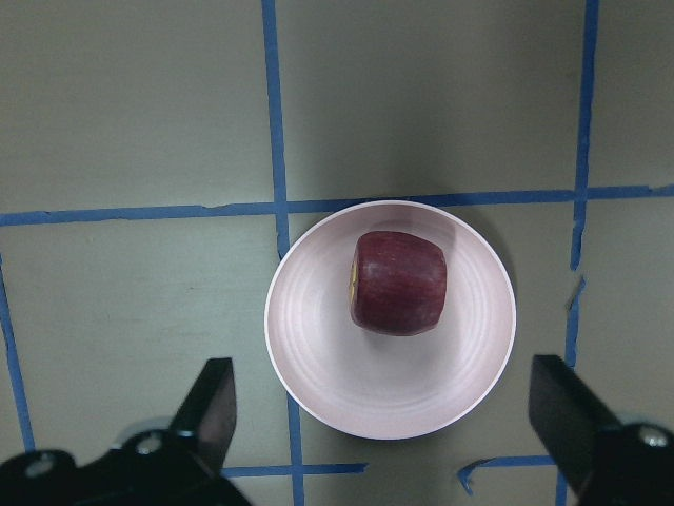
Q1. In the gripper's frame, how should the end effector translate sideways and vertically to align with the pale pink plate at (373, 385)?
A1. right by 0.7 centimeters, down by 12.7 centimeters

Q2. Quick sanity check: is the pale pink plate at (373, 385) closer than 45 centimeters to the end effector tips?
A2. yes

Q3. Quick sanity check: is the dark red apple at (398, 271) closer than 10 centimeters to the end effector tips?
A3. no

